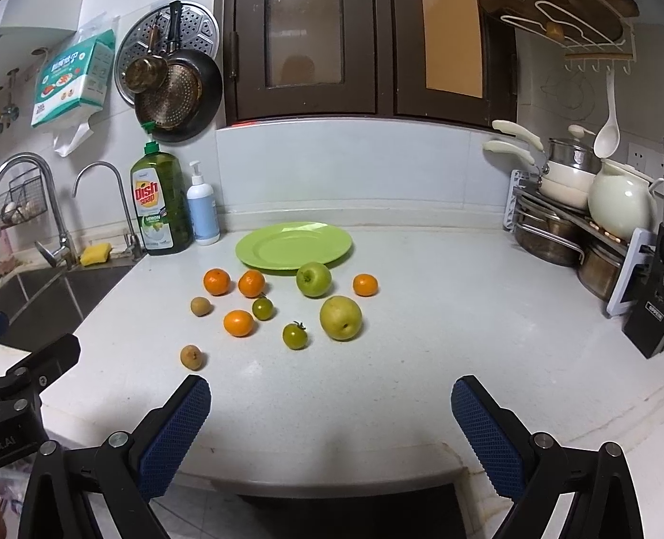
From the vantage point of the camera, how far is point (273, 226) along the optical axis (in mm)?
634

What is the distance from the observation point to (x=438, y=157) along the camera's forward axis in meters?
0.62

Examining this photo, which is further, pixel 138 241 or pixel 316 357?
pixel 138 241

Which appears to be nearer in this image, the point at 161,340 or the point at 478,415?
the point at 478,415

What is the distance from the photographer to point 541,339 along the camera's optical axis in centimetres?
32.0

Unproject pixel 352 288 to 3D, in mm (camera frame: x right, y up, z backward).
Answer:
(31, -28, -444)

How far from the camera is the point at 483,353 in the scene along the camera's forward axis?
0.31 m

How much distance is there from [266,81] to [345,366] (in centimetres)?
65.4

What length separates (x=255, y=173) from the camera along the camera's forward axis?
0.63 m

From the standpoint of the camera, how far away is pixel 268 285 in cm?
45.4

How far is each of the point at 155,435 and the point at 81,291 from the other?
856 mm

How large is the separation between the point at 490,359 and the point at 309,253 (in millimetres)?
361

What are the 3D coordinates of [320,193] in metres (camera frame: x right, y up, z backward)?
(-0.026, 0.175, -0.663)

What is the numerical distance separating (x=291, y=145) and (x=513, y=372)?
592 millimetres

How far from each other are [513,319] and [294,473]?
351 millimetres

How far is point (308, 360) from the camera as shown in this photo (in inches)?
12.26

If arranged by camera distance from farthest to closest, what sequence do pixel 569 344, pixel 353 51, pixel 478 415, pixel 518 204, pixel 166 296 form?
pixel 518 204 > pixel 353 51 > pixel 166 296 > pixel 569 344 > pixel 478 415

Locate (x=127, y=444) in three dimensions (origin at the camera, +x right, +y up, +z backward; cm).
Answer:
(-5.9, -4.9, -5.8)

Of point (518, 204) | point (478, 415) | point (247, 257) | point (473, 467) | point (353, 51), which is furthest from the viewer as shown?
point (518, 204)

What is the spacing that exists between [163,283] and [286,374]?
0.32m

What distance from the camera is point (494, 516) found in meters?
0.14

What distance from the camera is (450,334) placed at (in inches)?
13.46

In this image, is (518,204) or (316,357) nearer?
(316,357)
